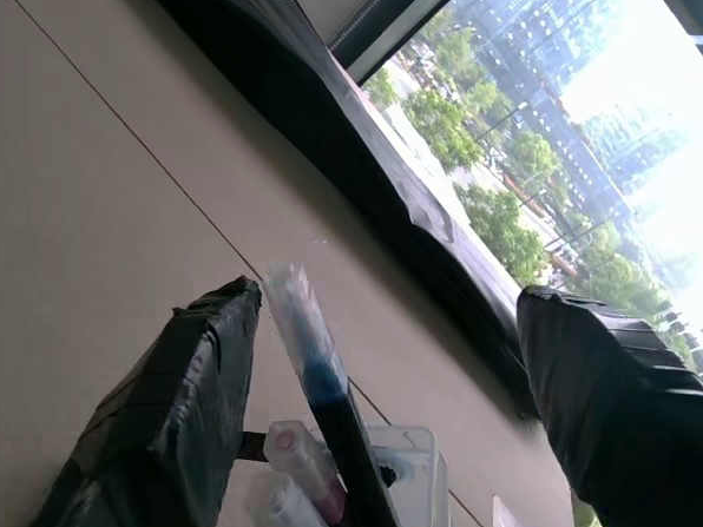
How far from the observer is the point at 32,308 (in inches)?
5.89

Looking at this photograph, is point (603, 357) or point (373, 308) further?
point (373, 308)

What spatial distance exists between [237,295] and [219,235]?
0.511ft

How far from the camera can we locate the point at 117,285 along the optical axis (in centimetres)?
17.9

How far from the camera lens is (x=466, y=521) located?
0.26 metres

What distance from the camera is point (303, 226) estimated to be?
318 mm

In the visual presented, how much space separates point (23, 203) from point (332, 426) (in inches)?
5.89

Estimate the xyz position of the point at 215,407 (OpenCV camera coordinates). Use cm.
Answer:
(-2.1, 2.3, 7.2)

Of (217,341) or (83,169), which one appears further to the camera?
(83,169)

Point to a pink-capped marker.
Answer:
[297, 452]

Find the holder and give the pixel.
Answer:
(413, 473)

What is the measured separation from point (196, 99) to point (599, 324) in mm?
297

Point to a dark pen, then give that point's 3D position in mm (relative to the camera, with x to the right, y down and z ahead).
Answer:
(323, 393), at (-6, 27, 98)

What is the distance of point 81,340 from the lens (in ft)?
0.51

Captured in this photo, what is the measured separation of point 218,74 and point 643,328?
349mm

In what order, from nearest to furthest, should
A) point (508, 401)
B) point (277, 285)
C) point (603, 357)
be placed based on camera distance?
point (603, 357) < point (277, 285) < point (508, 401)

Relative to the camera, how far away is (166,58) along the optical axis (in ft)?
1.01

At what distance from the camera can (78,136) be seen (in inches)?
8.22

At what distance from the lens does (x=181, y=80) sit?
0.30m

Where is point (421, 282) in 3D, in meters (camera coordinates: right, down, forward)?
(0.061, 0.016, 0.406)
